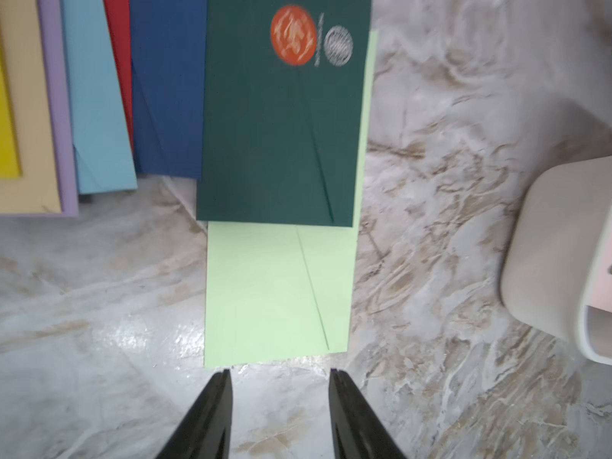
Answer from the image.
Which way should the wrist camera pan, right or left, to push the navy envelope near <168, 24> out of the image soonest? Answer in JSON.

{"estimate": "right"}

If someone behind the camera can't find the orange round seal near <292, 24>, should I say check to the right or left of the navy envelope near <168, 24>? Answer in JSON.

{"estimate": "right"}

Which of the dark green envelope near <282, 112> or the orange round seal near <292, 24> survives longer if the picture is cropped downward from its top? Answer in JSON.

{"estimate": "the dark green envelope"}

